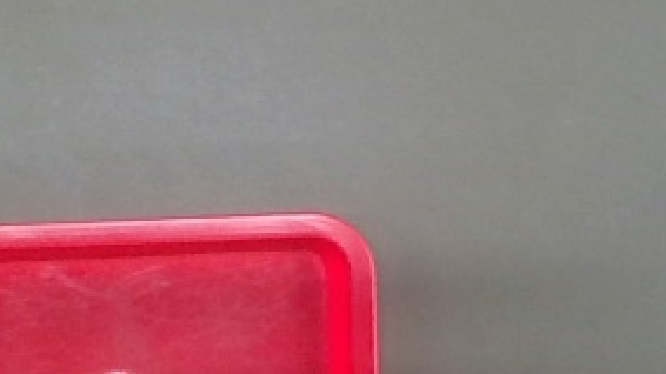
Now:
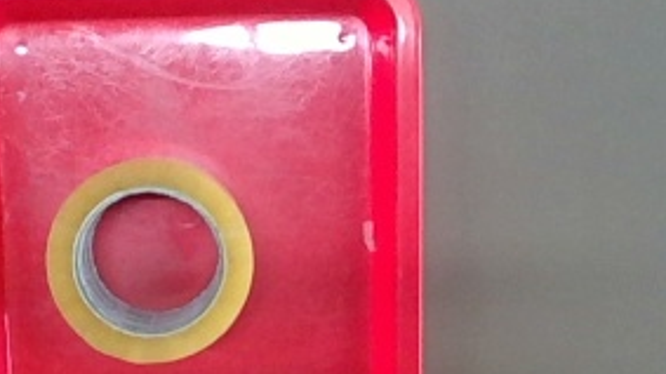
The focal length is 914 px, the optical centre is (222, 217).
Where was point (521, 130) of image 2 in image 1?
[472, 357]
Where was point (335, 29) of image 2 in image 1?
[294, 265]
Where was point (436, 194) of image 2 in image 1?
out of view
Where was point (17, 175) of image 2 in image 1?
out of view
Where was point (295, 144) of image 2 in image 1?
out of view
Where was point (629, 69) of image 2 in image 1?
[572, 297]
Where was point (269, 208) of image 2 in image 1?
out of view
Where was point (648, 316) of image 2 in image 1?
out of view
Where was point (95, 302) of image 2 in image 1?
out of view
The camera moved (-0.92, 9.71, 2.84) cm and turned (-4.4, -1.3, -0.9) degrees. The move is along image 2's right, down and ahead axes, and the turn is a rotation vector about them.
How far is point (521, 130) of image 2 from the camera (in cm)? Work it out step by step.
Match in image 1: (472, 357)
Lens distortion: small
Corrected for the turn = (472, 357) rotated by (4.4, 1.3, 0.9) degrees = (490, 291)
Shift in y = 291 - 130 = 161 px
Pixels from centre = 291 - 217 = 74 px
Depth = (focal length * move down - pixels from centre * move ahead) / shift = (914 * 9.71 - 74 * 2.84) / 161 = (8874.94 - 210.16) / 161 = 8664.78 / 161 = 53.8 cm
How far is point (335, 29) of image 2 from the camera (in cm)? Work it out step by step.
Match in image 1: (294, 265)
Lens distortion: small
Corrected for the turn = (294, 265) rotated by (4.4, 1.3, 0.9) degrees = (315, 196)
Shift in y = 196 - 29 = 167 px
Pixels from centre = 196 - 217 = -21 px
Depth = (focal length * move down - pixels from centre * move ahead) / shift = (914 * 9.71 - (-21) * 2.84) / 167 = (8874.94 - (-59.64)) / 167 = 8934.58 / 167 = 53.5 cm
